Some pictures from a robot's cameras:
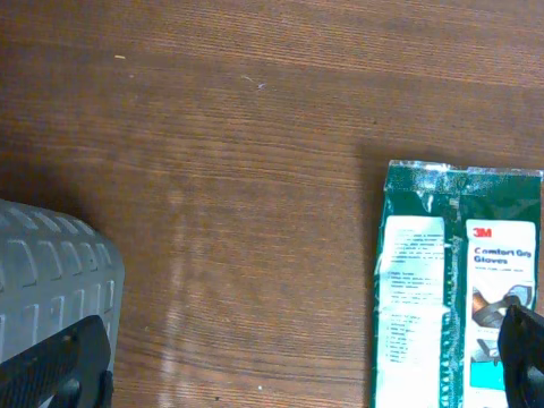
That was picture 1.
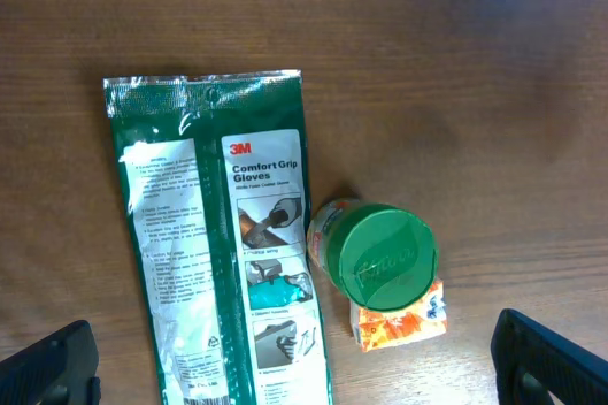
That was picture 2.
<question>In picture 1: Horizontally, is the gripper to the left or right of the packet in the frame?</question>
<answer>left</answer>
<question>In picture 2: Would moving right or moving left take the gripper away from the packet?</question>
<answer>right</answer>
